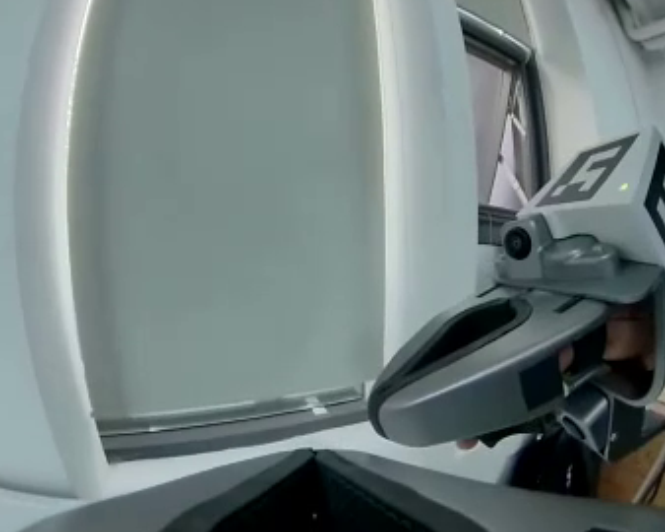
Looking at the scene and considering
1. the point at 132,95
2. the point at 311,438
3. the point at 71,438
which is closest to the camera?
the point at 71,438

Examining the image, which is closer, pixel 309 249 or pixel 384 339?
pixel 309 249

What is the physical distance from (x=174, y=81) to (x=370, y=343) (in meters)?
0.78

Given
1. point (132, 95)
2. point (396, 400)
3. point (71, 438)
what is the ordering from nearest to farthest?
point (396, 400) < point (71, 438) < point (132, 95)

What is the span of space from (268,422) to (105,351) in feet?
1.57

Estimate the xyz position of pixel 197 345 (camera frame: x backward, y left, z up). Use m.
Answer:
(-0.590, 0.293, -0.170)

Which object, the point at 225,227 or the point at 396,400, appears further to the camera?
the point at 225,227

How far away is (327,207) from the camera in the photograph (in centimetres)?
69.7

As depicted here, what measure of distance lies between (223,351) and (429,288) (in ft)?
1.59

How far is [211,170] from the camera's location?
1.963 ft

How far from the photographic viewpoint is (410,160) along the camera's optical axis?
0.69 meters

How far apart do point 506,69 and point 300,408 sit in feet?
5.33

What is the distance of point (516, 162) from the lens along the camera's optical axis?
121.6cm

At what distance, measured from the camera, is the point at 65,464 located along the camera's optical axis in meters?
0.35

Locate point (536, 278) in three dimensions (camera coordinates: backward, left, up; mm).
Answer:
(-143, -108, -4)

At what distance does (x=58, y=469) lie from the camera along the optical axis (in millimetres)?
333

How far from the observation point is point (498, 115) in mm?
1215

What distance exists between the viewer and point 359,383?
2.405ft

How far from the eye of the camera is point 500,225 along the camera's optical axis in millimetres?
1015

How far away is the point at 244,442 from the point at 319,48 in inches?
41.46

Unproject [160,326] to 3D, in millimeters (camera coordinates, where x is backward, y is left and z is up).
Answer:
(-562, 366, -121)

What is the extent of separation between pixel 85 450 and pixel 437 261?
0.87 metres
